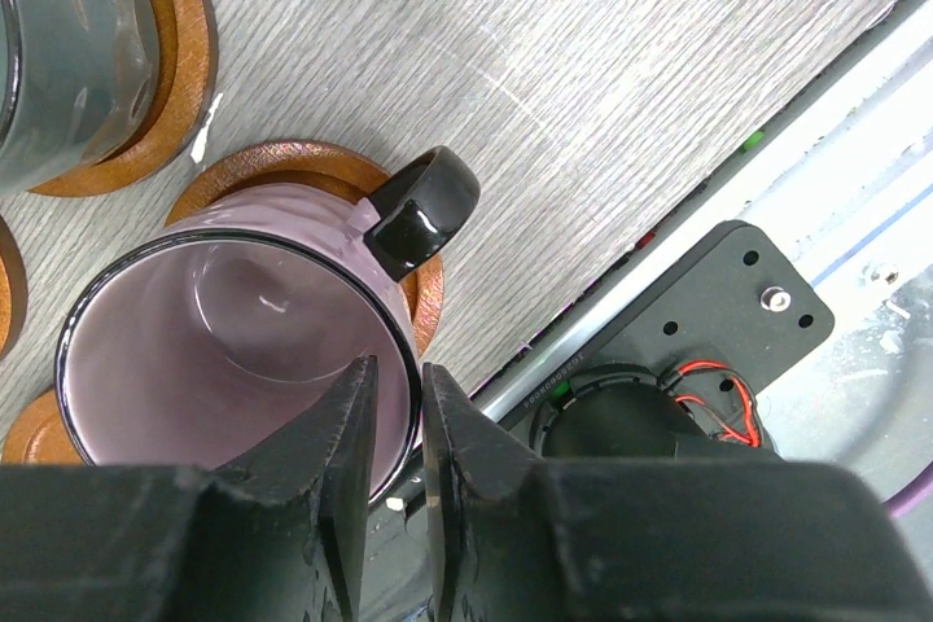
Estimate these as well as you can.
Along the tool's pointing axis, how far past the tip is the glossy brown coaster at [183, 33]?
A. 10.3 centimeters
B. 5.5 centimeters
A.

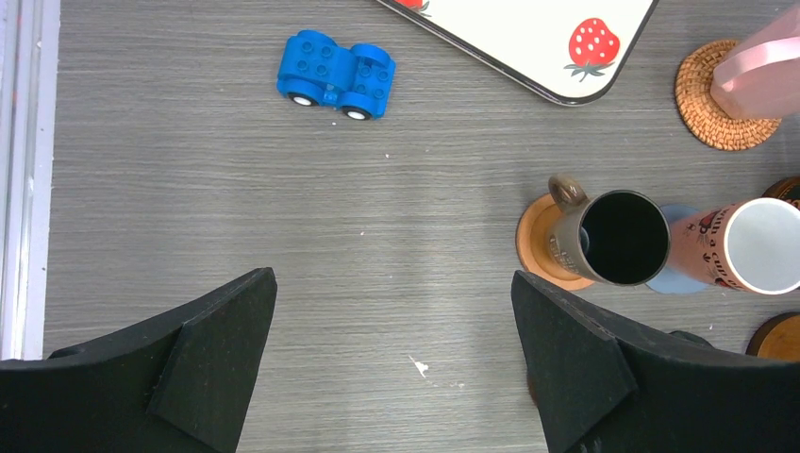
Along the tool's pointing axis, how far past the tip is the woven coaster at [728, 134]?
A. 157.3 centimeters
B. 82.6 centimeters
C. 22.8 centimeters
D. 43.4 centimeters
C.

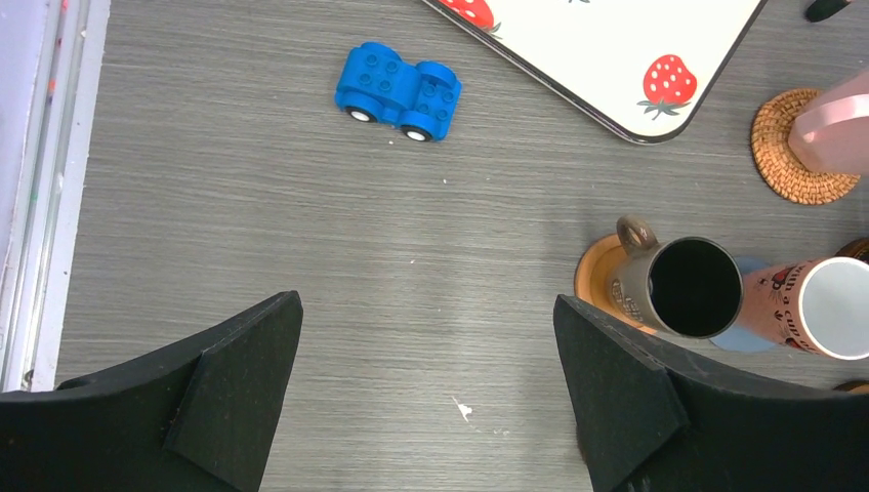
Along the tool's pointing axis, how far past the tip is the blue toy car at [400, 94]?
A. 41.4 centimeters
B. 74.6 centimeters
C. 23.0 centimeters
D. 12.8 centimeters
C.

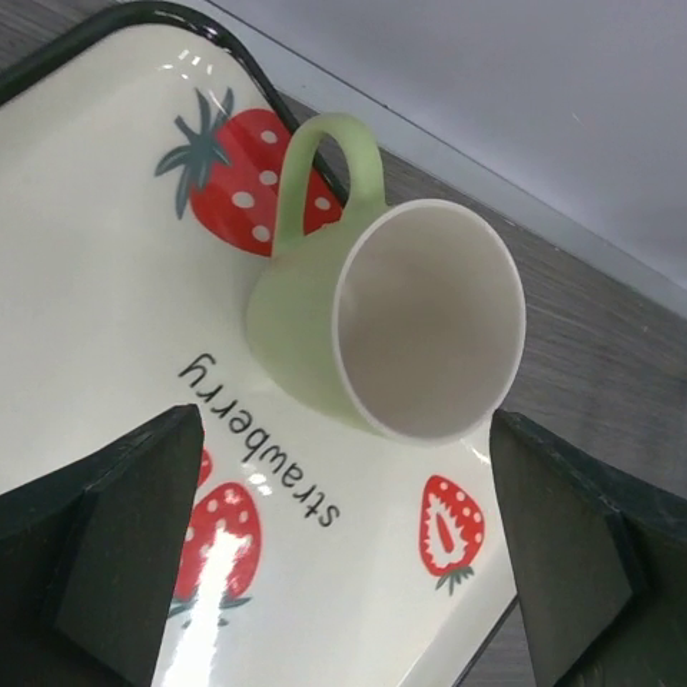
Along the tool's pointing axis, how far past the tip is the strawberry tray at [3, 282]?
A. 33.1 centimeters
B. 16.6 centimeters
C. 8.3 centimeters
C.

